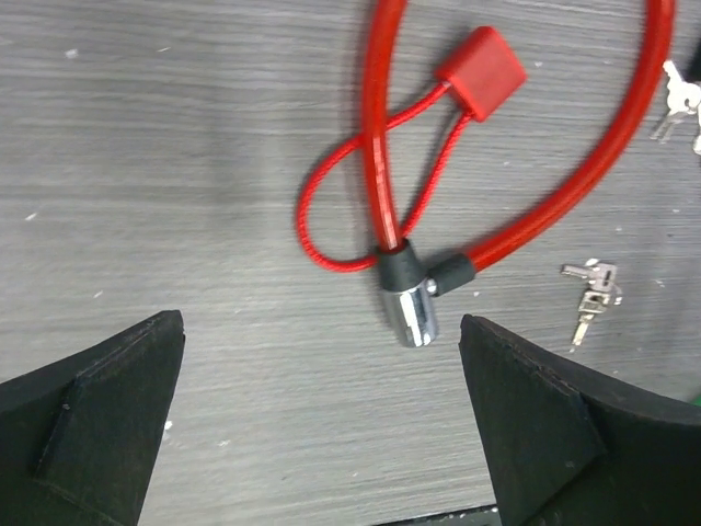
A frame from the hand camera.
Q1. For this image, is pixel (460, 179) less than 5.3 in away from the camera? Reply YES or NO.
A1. NO

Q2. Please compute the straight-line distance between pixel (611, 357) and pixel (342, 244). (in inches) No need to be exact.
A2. 9 in

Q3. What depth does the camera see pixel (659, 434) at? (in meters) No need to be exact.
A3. 0.06 m

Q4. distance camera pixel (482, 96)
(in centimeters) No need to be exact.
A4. 23 cm

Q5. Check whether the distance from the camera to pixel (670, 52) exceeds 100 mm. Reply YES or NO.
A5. YES

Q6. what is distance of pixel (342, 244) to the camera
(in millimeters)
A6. 254 mm

